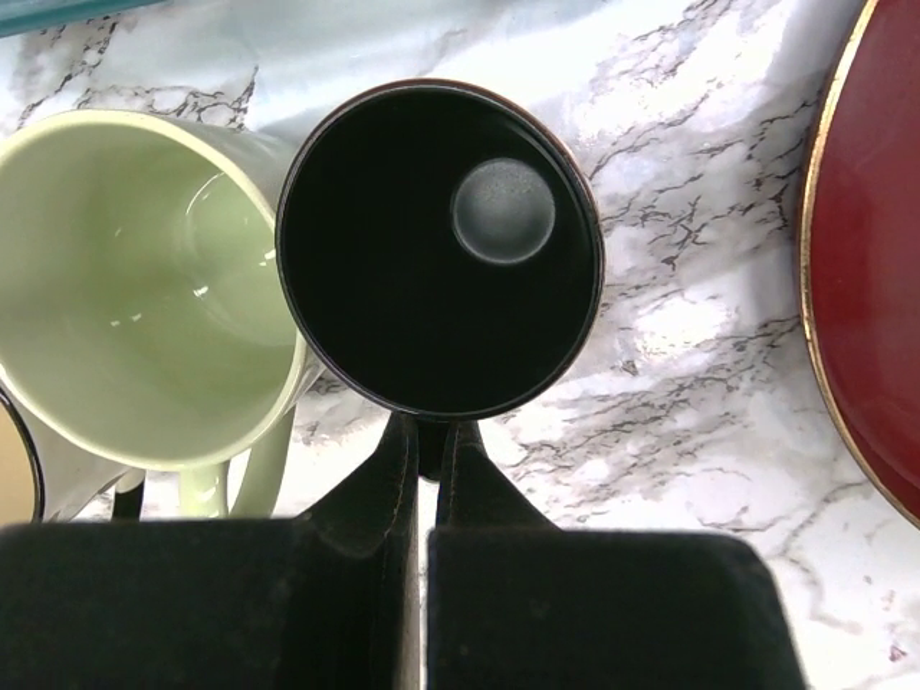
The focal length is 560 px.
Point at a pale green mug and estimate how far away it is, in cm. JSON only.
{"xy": [151, 344], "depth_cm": 17.8}
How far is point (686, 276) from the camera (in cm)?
20.6
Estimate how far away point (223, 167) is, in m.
0.12
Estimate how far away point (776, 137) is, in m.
0.19
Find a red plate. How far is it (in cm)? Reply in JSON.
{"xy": [860, 201], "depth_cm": 18.9}
